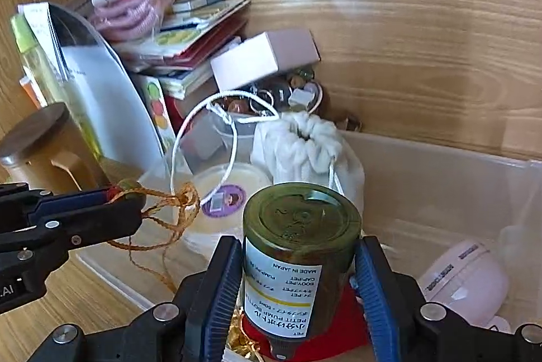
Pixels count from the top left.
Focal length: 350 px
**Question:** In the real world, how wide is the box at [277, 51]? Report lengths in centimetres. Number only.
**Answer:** 3.5

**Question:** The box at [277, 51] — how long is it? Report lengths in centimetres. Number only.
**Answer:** 9.7

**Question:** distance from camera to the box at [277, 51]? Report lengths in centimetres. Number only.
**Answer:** 27.1

